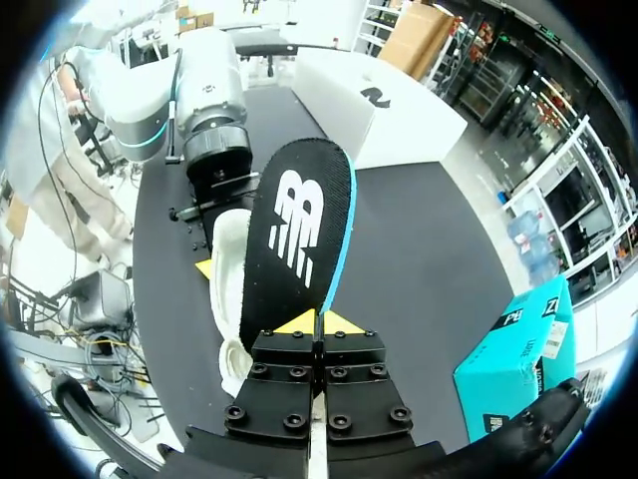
Straight-line distance, the surface at (348, 299) to the surface at (230, 315): 5.9 in.
Seen from the camera, the surface at (334, 82) lies at a depth of 12.8 in.
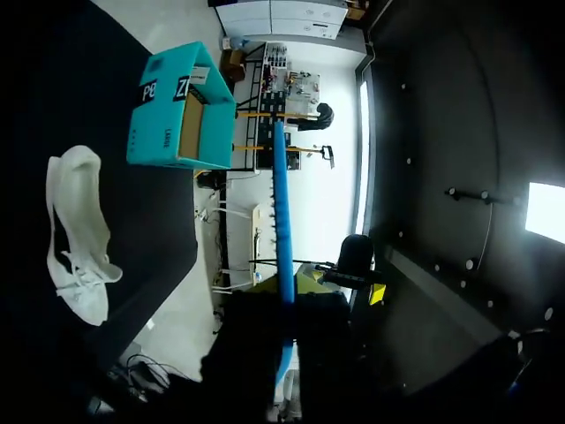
Straight-line distance, the surface at (436, 194) to the surface at (399, 129): 57.8 in.
Seen from the camera, the surface at (298, 234) lies at a depth of 131.2 in.
